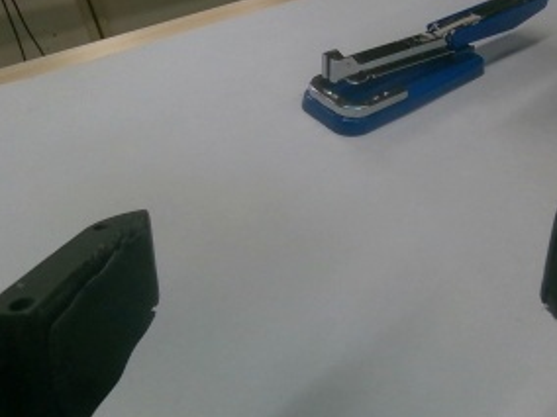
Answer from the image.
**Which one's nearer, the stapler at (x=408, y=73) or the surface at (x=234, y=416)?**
the surface at (x=234, y=416)

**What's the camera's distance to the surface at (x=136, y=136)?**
277 mm

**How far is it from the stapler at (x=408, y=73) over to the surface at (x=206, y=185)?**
149 mm

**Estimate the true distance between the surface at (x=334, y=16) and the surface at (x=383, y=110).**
188 mm

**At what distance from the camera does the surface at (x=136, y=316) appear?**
84 mm

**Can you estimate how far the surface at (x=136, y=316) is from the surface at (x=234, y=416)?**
80 mm

